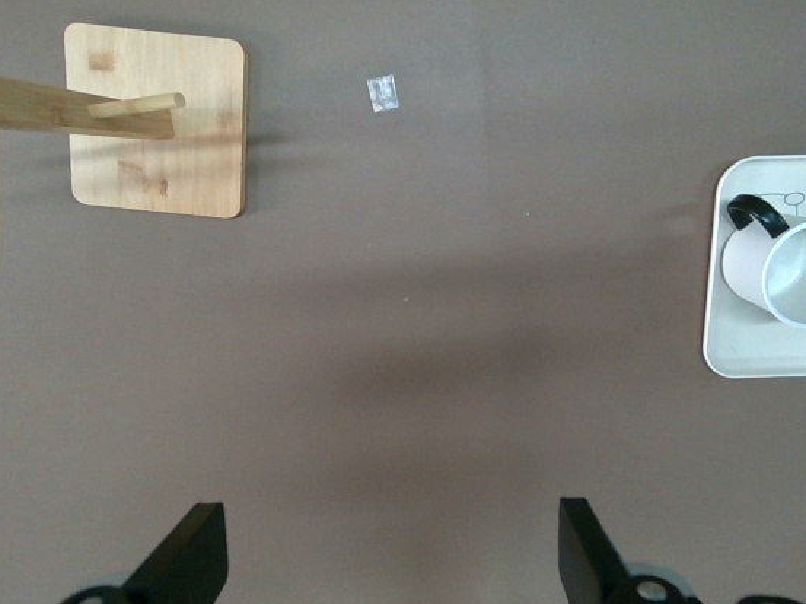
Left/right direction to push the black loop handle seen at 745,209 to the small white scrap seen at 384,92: left.
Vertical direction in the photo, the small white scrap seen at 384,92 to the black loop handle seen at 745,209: down.
